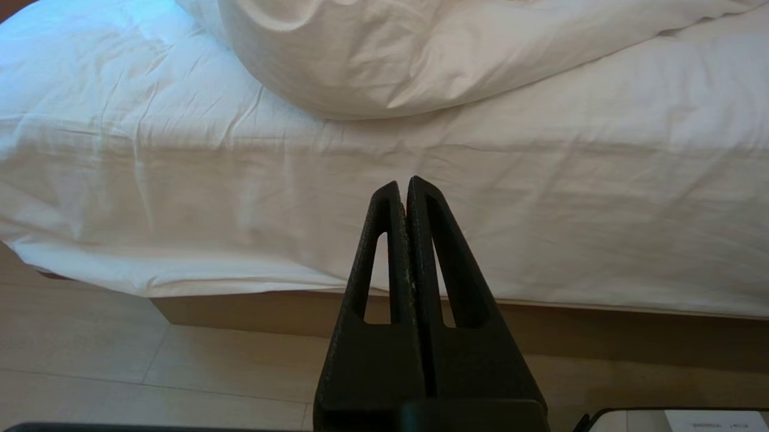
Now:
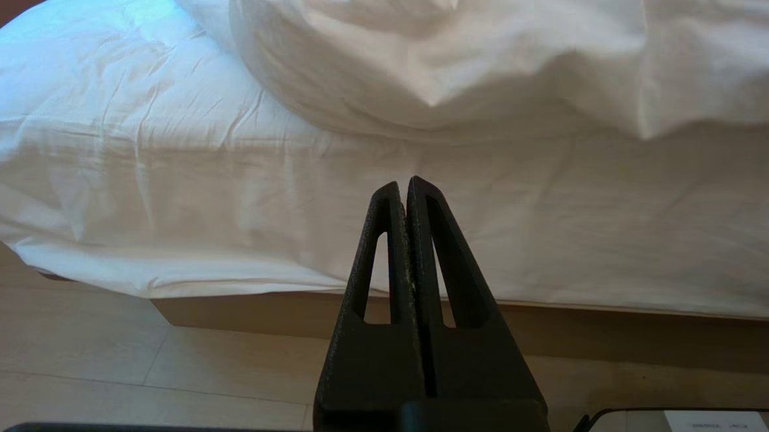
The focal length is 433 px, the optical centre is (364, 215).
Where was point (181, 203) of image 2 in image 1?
[181, 202]
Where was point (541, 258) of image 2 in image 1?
[541, 258]
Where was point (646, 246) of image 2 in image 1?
[647, 246]
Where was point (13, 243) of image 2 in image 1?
[11, 242]
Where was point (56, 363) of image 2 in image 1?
[55, 361]
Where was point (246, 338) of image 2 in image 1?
[246, 337]
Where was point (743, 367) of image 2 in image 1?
[744, 367]
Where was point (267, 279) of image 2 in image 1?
[266, 278]
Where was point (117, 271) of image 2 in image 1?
[116, 270]
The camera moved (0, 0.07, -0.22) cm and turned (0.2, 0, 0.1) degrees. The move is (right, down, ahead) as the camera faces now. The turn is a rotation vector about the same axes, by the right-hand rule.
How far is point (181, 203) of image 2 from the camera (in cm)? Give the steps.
Same point in image 1: (181, 202)
Lens distortion: small
Without the rotation = (181, 202) rotated by (-0.2, 0, -0.1) degrees = (181, 204)
Shift in y = 204 - 203 = 1 px, too small to triangulate
Estimated depth ≈ 52.3 cm
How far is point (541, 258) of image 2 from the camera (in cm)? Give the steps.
Same point in image 1: (541, 258)
Lens distortion: small
Without the rotation = (541, 258) rotated by (-0.2, 0, -0.1) degrees = (541, 259)
Shift in y = 259 - 258 = 1 px, too small to triangulate
Estimated depth ≈ 47.3 cm
